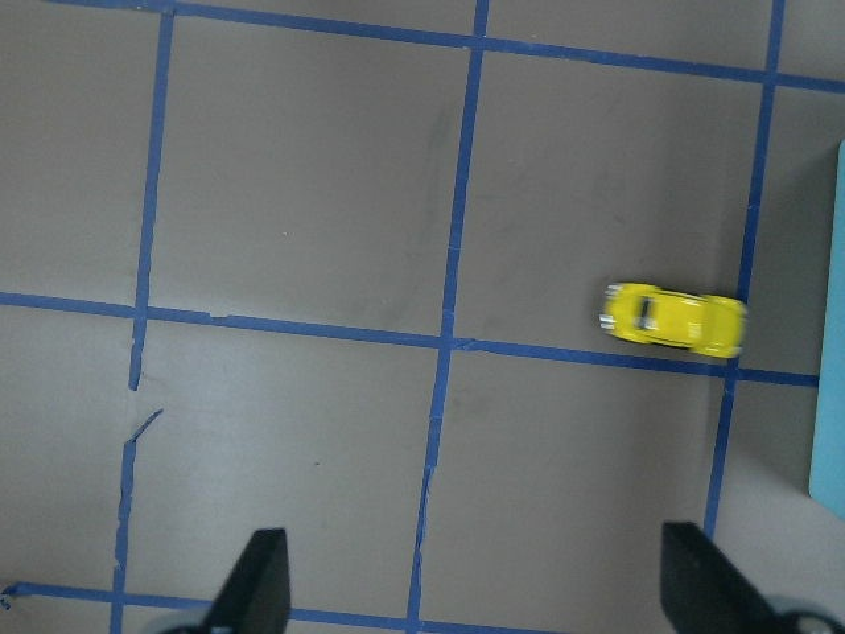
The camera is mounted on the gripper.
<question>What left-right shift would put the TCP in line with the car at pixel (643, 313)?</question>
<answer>16.0 centimeters right</answer>
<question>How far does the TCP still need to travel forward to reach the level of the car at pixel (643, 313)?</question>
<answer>33.1 centimeters</answer>
